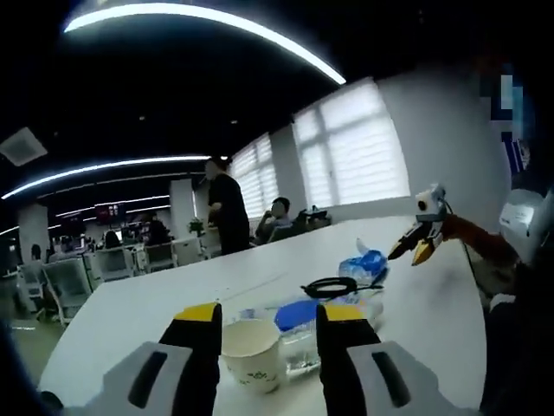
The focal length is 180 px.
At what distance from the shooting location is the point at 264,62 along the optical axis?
6.086 feet

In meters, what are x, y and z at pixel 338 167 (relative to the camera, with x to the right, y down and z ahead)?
(0.961, -0.769, 2.555)

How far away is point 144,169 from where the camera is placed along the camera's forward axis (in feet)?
13.21

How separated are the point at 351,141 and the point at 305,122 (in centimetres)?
99.9

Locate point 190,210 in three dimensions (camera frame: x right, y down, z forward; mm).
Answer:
(-2514, -268, 5096)

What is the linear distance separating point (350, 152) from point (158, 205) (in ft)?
17.09

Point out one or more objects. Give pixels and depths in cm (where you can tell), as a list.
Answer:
- white paper cup [251,351]: 14.4 cm
- white table [156,303]: 43.0 cm
- coiled black cable [331,287]
- clear plastic bottle [300,347]
- standing person [227,211]: 152.1 cm
- blue wipes pack [364,264]: 41.9 cm

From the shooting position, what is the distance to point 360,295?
338 millimetres

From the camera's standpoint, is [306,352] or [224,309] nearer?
[306,352]

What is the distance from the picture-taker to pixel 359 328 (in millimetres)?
71

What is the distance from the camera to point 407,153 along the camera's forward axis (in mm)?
1688

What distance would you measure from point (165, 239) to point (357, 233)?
2746 millimetres

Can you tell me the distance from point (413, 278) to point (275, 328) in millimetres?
377

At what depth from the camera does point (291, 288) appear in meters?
0.48

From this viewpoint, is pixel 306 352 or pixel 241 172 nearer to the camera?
pixel 306 352

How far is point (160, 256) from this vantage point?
2.32 meters

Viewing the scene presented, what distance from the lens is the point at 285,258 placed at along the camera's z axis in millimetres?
808

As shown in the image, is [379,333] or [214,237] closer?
[379,333]
